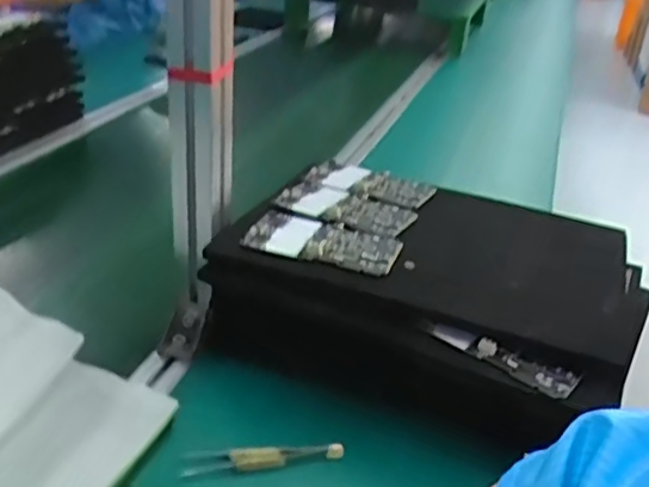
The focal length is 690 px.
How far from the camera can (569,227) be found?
695 mm

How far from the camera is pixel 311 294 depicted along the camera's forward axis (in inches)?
21.51

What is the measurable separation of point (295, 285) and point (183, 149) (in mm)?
139

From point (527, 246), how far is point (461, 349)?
0.211 meters

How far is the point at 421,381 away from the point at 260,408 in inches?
6.34

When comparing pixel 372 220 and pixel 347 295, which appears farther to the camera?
pixel 372 220

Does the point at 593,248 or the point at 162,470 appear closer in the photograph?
the point at 162,470

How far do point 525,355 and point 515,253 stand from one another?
0.205 m

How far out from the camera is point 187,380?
2.048 feet

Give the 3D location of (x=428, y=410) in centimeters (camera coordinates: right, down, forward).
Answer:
(8.7, 13.8, 57.3)

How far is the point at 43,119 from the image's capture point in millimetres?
1002

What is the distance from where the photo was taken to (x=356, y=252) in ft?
1.903

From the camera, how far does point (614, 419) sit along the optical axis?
1.083 ft

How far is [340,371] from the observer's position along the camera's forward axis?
58.7 centimetres

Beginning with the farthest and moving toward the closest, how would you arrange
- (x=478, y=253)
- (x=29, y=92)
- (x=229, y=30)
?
(x=29, y=92) → (x=478, y=253) → (x=229, y=30)

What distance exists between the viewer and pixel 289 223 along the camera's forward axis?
0.610 meters

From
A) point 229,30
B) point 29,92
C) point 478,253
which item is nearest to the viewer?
point 229,30

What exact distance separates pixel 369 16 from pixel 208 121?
1123 mm

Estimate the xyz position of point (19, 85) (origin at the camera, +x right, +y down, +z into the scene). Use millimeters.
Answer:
(-417, -216, 944)

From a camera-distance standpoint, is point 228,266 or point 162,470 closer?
point 162,470

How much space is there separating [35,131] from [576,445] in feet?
2.904

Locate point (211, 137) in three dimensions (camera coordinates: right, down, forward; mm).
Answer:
(-87, -82, 533)

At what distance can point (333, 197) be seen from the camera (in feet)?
2.198
